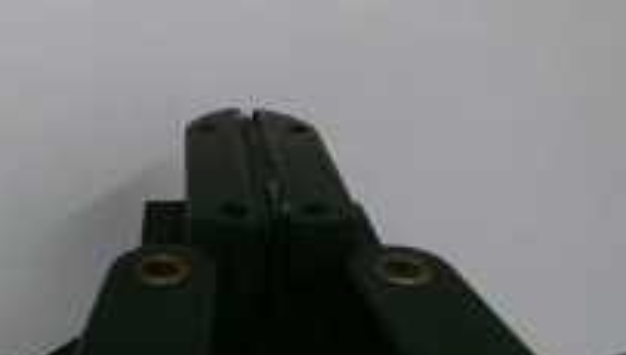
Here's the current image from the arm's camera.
distance from camera to pixel 106,63: 131 mm
pixel 257,143 camera distance: 99 mm
which farther pixel 131,118 or pixel 411,87: Pixel 411,87
nearer to lens (pixel 504,174 / pixel 405,307): Pixel 405,307
pixel 279,242 camera depth: 79 mm
est. distance pixel 504,174 to pixel 411,87: 26 mm
